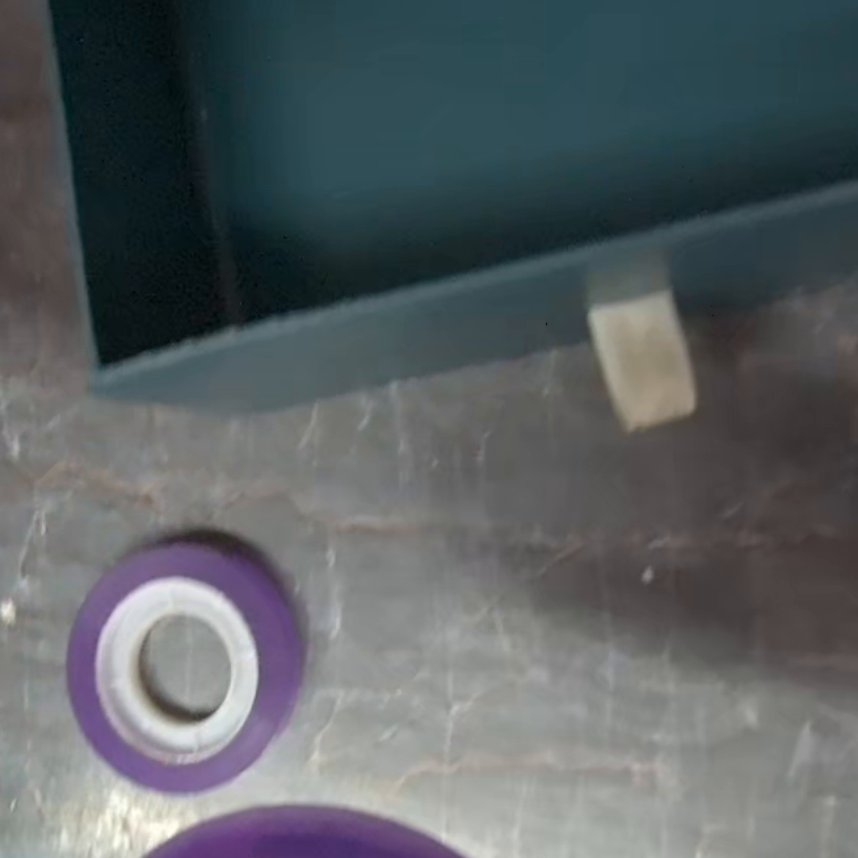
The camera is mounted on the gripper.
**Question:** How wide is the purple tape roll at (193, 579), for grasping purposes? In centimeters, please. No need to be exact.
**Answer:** 6

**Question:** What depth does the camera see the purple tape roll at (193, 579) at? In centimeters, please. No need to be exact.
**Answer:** 21

